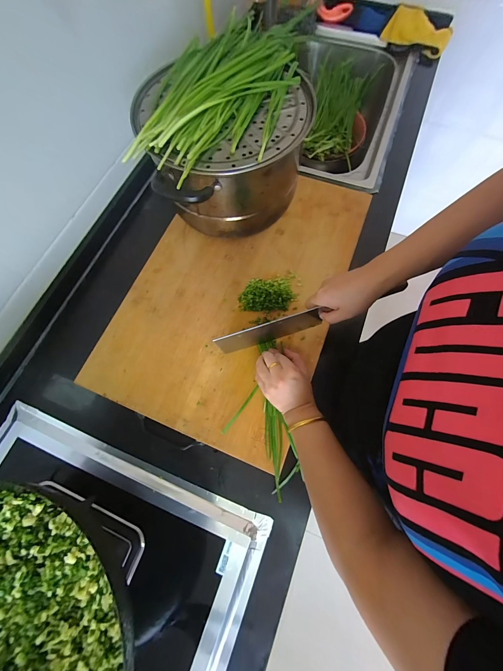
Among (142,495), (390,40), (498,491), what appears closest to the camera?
(498,491)

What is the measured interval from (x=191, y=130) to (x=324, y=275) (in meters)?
0.322

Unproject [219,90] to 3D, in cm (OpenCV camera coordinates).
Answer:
(-4.8, -36.7, 37.6)

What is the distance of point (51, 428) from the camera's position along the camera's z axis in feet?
1.445

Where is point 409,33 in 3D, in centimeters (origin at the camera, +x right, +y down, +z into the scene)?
(45.0, -85.9, 71.5)

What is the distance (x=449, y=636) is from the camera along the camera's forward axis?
150 millimetres

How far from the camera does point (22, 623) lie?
269 millimetres

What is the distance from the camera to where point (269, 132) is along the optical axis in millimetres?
371

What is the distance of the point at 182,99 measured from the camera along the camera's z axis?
1.229ft

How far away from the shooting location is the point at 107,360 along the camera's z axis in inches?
17.85

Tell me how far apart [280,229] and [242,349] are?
276 mm

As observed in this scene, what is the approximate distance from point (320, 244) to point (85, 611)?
0.653m

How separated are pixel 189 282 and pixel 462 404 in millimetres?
458

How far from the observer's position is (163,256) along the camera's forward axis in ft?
1.713

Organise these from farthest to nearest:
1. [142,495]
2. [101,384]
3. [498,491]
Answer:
1. [101,384]
2. [142,495]
3. [498,491]

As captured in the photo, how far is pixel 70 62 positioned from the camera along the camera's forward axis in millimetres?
495

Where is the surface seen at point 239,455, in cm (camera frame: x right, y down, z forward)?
(-2.0, 19.3, 40.3)

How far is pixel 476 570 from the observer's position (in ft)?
0.412

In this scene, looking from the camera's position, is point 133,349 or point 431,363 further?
point 133,349

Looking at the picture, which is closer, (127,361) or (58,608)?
(58,608)

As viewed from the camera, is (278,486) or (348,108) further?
(348,108)

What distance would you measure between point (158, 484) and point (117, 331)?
0.900 ft

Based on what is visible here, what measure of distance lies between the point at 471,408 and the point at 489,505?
0.158ft
